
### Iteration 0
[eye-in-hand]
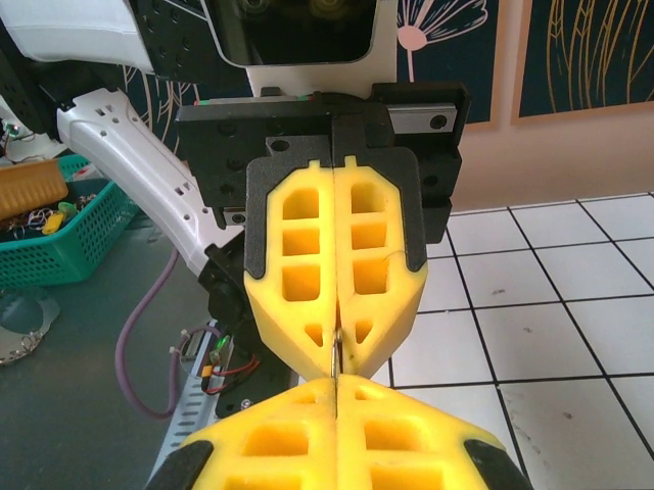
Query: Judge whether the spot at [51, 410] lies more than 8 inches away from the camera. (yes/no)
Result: Yes
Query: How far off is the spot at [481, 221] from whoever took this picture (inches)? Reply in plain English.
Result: Its depth is about 23.8 inches.
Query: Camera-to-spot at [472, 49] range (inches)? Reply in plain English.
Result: Around 22.2 inches.
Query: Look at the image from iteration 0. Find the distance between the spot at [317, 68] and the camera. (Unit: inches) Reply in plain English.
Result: Maybe 5.6 inches.
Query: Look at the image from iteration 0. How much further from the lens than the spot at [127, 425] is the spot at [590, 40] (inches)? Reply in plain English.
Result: Looks like 5.0 inches.

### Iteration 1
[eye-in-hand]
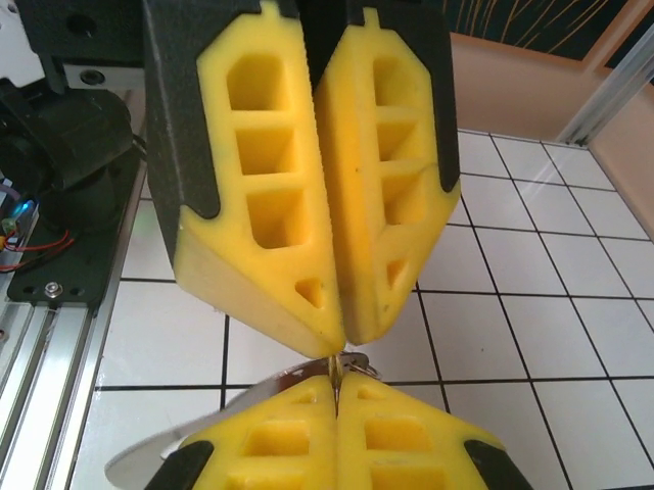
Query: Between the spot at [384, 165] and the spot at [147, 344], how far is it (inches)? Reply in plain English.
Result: Somewhere around 12.7 inches.

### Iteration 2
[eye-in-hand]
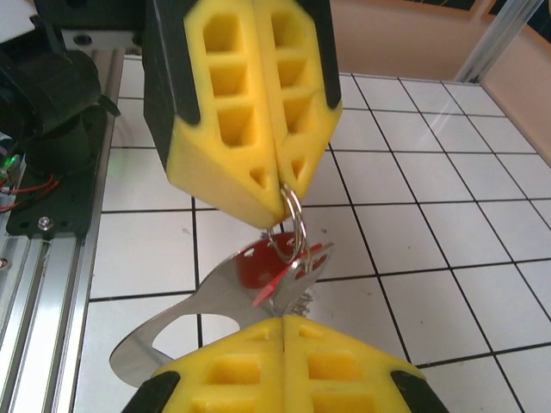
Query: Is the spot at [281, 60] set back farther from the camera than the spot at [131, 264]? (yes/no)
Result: No

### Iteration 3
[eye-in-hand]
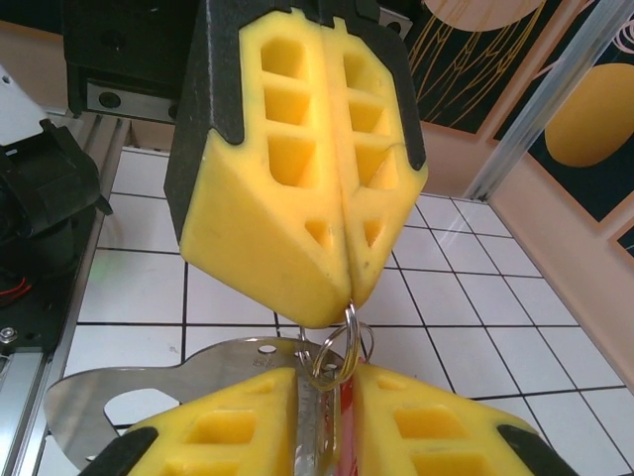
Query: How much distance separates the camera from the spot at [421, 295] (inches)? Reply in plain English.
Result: Approximately 21.8 inches.
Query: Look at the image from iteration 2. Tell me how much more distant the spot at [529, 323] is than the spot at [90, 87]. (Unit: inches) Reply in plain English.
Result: Roughly 2.8 inches.
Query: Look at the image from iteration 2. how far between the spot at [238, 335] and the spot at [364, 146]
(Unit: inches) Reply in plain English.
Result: About 18.9 inches, straight-line.
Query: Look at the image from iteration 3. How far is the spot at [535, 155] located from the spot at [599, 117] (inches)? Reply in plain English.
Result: About 5.1 inches, straight-line.
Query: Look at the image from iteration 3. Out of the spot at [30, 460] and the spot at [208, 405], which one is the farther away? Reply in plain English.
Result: It's the spot at [30, 460].
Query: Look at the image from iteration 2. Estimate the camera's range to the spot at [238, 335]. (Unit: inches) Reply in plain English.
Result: It's roughly 3.1 inches from the lens.
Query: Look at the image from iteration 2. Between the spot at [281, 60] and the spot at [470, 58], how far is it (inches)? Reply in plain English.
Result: Around 32.5 inches.
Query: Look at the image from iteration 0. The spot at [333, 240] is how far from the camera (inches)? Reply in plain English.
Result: Depth: 4.5 inches.
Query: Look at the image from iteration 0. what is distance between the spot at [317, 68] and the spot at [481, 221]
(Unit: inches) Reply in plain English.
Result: It's about 20.4 inches.
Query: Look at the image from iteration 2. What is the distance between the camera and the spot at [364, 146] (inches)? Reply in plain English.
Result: Maybe 20.4 inches.
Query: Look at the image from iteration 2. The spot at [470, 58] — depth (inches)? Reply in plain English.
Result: Around 29.1 inches.
